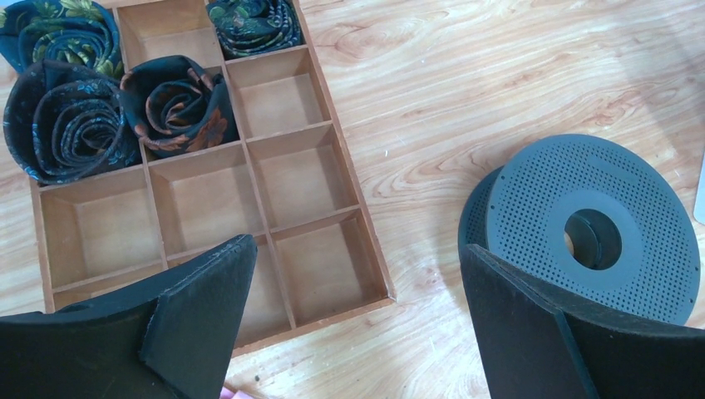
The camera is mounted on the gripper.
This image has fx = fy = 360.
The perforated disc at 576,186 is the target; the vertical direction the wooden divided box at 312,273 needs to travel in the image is up.
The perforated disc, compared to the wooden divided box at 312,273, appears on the right side in the image.
